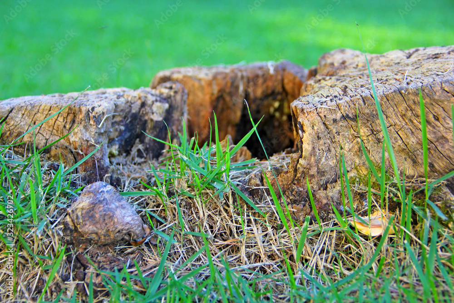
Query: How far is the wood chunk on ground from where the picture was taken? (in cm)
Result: 31.8 cm.
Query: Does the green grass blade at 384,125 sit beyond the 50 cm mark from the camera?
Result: Nope.
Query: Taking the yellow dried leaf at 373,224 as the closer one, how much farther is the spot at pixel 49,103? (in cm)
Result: 9.4 cm.
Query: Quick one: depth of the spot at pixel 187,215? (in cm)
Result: 36.2 cm.
